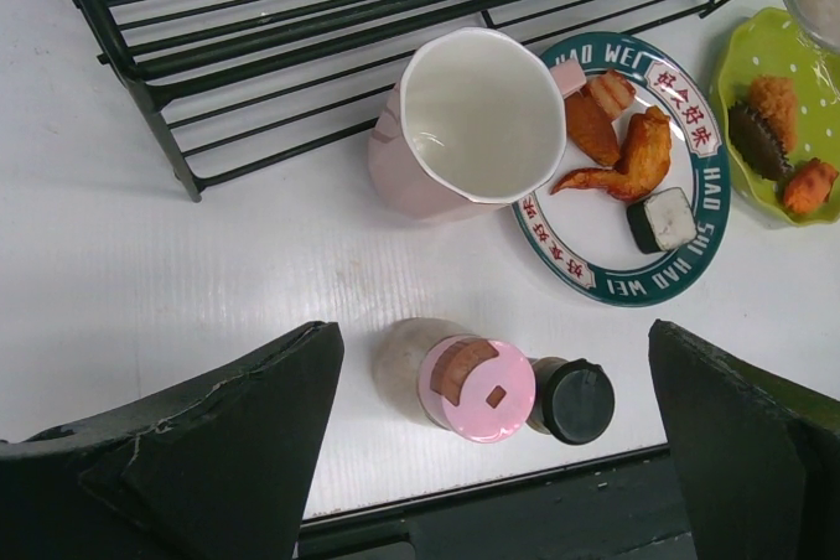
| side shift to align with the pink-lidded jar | Left 18 millimeters |
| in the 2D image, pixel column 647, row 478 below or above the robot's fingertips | Below |
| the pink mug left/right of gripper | Left |
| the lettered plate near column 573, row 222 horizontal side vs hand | Right |
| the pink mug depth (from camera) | 307 millimeters |
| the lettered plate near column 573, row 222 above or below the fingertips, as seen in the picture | Above |
